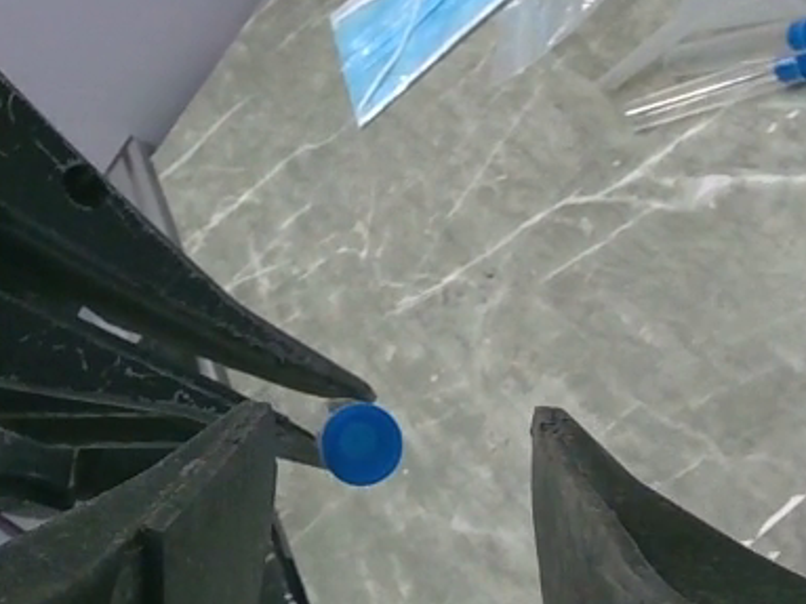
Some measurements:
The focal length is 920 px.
- From the camera's view, the test tube near (750,81) is on which side of the blue cap near (360,438): left or right?
= right
- If I drag the test tube near (750,81) straight away from the blue cap near (360,438), which way does it move in the image, right or left?
= right
- In a nearest-first ordering of the test tube near (750,81) and the blue cap near (360,438) by distance from the camera, would placing the blue cap near (360,438) first be wrong or correct?
= correct
- Adding atmospheric haze in post, where far objects fade toward gray, which of the test tube near (750,81) or the blue cap near (360,438) would fade more toward gray?
= the test tube
